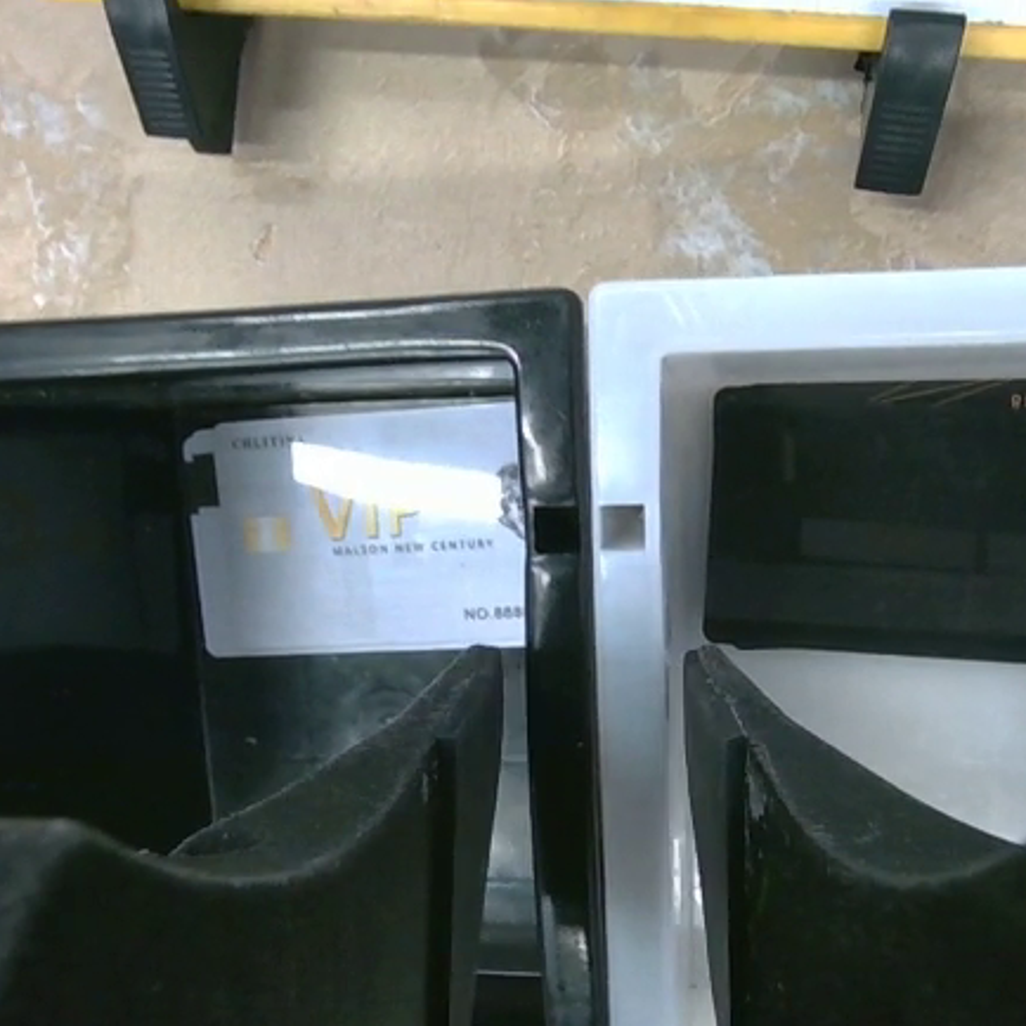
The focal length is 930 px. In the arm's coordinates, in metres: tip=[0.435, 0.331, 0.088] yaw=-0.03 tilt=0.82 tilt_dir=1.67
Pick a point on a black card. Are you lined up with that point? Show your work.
Black card: pixel (897, 518)
Spot straight below the gripper: (592, 666)
Gap right in the picture: about 0.057 m
Gap up in the picture: about 0.022 m
Picture right, in the arm's axes = (cos(yaw), sin(yaw)) = (cos(-0.03), sin(-0.03)) = (1.000, -0.030)
Picture up, in the arm's axes = (-sin(yaw), cos(yaw)) = (0.030, 1.000)
Move = gap right * picture right + gap up * picture up = 0.057 * (1.000, -0.030) + 0.022 * (0.030, 1.000) = (0.058, 0.020) m
New position = tip + move = (0.435, 0.331) + (0.058, 0.020) = (0.493, 0.351) m
Length of the move = sqrt(0.058^2 + 0.020^2) = 0.061 m
Lined up (within 0.02 m)? 0.061 >= 0.02, so no
